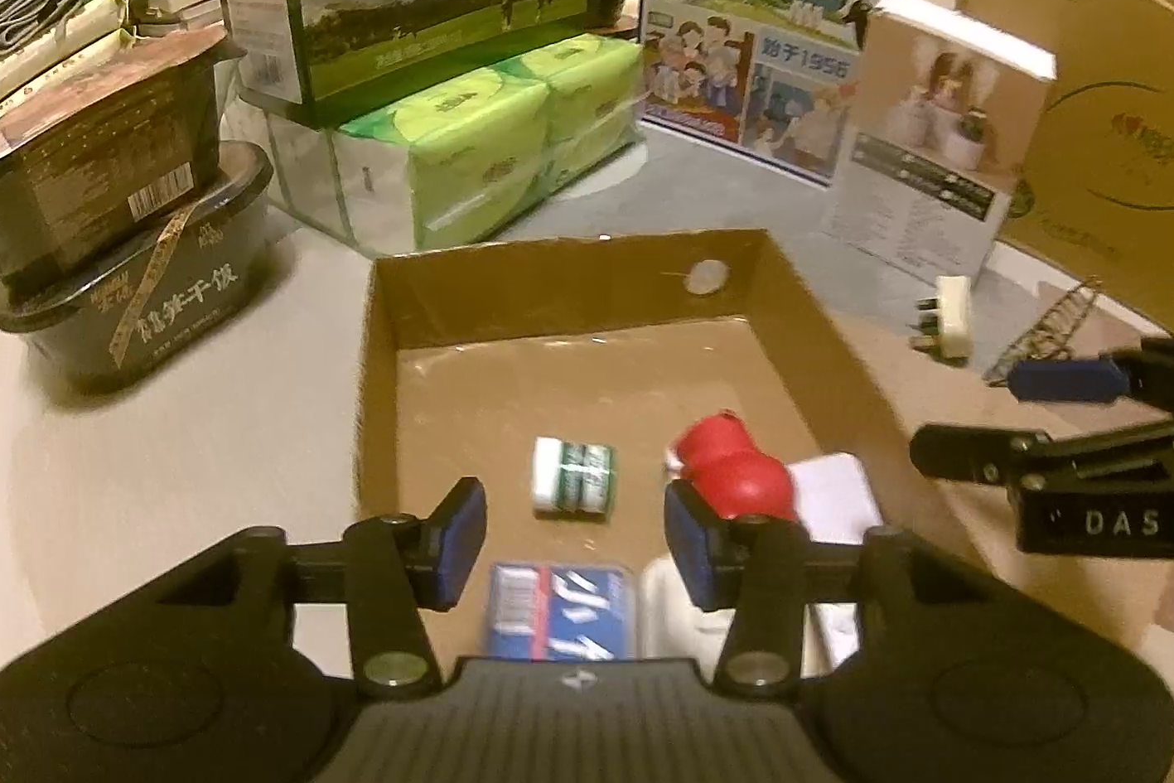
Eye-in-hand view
Prompt: Would the blue packet at pixel 562,612 take up less of the picture if it were relocated to the white plug at pixel 947,318's position? Format: JSON
Response: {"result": "yes"}

Prompt: Mirror the photo across its vertical centre line. From the small metal tower model at pixel 1050,322, which way is the blue packet at pixel 562,612 now, right or left? Format: JSON
Response: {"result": "right"}

Prompt: If the small metal tower model at pixel 1050,322 is going to bump into the blue packet at pixel 562,612 by moving sideways, it has to move which way in the picture, left or right? Format: JSON
Response: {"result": "left"}

Prompt: Which image half, left or right, should the arm drop a lid in so it shares a side with the humidifier box at pixel 926,148? Format: JSON
Response: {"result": "right"}

Prompt: Placing a thin print of this photo face down on a lightbox and looking down through the paper, which side would the white plug at pixel 947,318 appear on: right or left? Format: JSON
Response: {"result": "left"}

Prompt: Scanning the photo bottom row first and moving up, which gets encountered later, the red toy at pixel 731,476 or the small metal tower model at pixel 1050,322? Format: JSON
Response: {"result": "the small metal tower model"}

